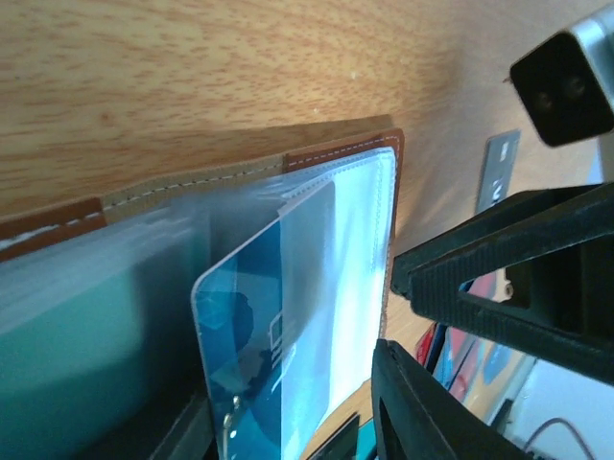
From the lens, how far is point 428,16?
12.9cm

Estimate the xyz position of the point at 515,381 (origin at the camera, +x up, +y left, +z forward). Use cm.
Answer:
(-24.4, -33.4, 58.7)

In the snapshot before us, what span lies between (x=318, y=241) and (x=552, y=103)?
0.124m

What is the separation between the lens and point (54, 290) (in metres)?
0.063

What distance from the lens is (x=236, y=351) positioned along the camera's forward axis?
81 millimetres

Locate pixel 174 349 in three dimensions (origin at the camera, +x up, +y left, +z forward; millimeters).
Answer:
(-28, 29, 84)

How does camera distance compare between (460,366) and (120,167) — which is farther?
(460,366)

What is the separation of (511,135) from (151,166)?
227mm

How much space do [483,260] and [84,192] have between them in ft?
0.364

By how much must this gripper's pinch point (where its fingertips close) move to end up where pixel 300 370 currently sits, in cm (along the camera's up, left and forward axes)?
(-0.7, 0.2, 1.2)

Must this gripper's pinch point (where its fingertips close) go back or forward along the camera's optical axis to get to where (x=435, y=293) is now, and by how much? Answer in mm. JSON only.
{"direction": "forward", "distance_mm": 27}

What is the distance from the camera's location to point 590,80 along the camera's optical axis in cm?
13.3

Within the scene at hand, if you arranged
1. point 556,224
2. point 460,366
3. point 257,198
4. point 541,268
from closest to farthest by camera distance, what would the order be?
point 257,198
point 556,224
point 541,268
point 460,366

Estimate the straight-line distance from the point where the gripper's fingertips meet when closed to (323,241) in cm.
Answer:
3.1

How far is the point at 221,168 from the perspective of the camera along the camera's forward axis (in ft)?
0.277

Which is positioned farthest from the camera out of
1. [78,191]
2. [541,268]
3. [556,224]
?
[541,268]

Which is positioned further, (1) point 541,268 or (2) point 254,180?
(1) point 541,268

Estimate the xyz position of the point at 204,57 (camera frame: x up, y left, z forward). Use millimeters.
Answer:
(34, 20, 75)

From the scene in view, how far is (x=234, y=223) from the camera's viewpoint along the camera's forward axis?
8.6 cm

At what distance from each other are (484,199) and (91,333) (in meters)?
0.218

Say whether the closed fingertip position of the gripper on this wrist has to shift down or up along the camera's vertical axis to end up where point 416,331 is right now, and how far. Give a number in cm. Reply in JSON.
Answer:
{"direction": "down", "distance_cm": 2.3}

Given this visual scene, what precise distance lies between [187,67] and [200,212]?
2.9 centimetres

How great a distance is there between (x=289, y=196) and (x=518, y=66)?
0.423 ft

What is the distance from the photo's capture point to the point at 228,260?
2.95 inches

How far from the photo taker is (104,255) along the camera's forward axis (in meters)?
0.068

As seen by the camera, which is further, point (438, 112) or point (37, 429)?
point (438, 112)

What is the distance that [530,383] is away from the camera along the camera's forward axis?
0.708 metres
